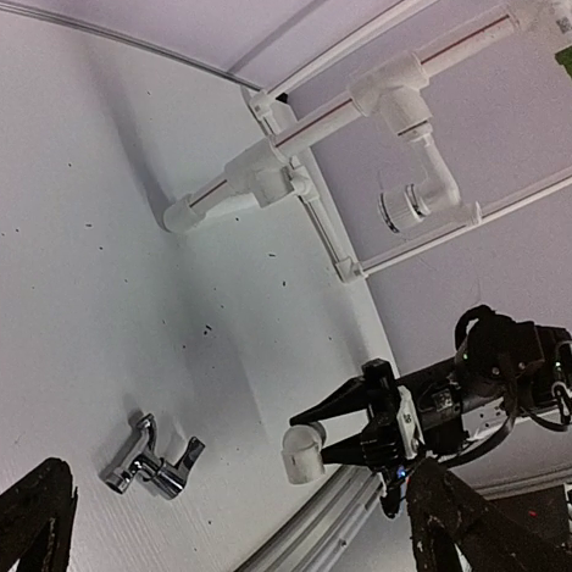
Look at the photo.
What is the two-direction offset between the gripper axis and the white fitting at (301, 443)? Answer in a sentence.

Aligning the claw with the white fitting at (301, 443) in the gripper's frame takes 4.9 cm right and 19.5 cm down.

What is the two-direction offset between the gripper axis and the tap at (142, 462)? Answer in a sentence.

In the end effector's frame, pointing the fingers straight at the tap at (142, 462) calls for a shift of 8.9 cm left and 20.0 cm down.

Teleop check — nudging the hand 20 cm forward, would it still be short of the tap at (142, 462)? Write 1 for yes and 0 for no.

0

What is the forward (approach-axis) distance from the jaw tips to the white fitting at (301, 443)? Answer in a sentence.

The forward offset of the white fitting at (301, 443) from the gripper's fingertips along the approach axis is 18.1 cm.

